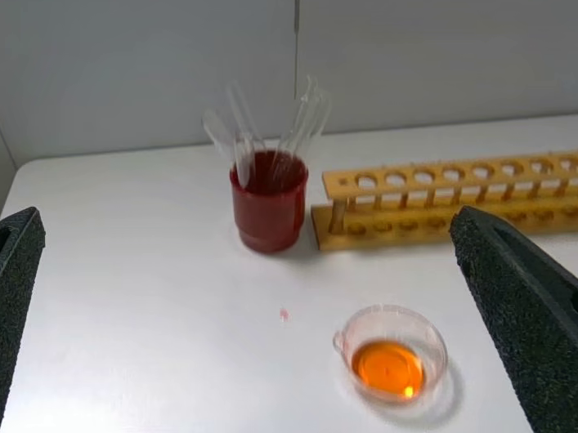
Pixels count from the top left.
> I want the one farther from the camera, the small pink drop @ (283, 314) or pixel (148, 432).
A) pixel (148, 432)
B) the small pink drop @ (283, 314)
B
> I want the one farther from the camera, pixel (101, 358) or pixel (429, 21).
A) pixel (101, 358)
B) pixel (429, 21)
B
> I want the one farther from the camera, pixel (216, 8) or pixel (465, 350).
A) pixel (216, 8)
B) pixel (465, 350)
A
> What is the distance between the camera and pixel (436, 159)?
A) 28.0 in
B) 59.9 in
A
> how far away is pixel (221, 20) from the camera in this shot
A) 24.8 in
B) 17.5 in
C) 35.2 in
A
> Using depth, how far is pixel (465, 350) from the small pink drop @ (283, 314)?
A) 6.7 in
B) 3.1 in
A
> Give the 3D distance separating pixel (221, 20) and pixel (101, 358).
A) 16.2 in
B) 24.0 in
A
